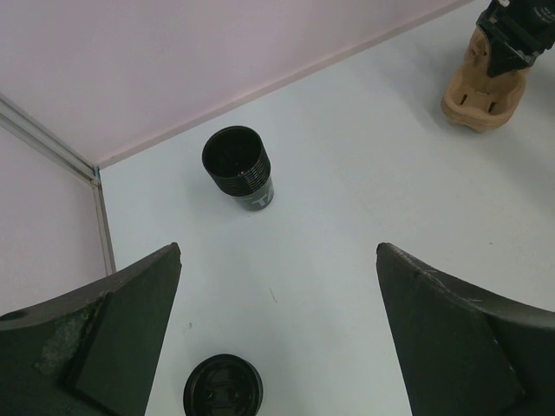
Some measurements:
1. how far left or right do the fingers have to go to be in line with the black lid at <224, 386>
Give it in inches. Reply in plain English.
Approximately 2.7 in to the left.
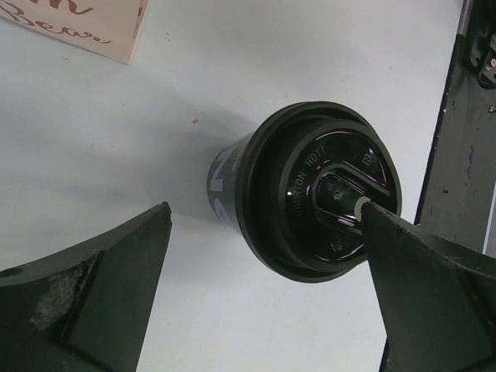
2. how far left or right do the fingers have to go to be in line with the bag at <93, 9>
Give it in inches. Reply in plain English.
Approximately 3.0 in to the left.
